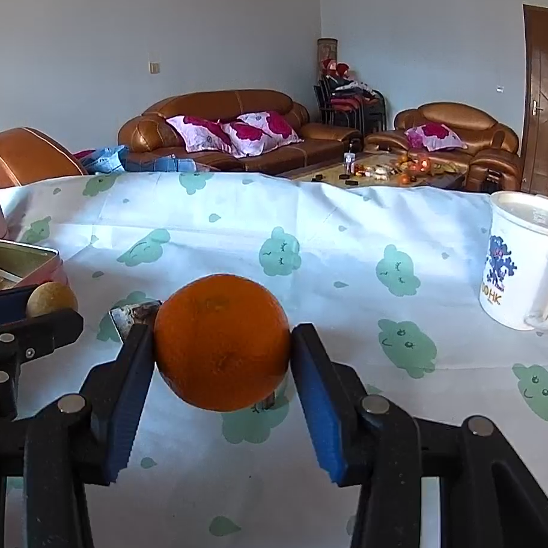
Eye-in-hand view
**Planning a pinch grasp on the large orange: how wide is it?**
About 0.041 meters.

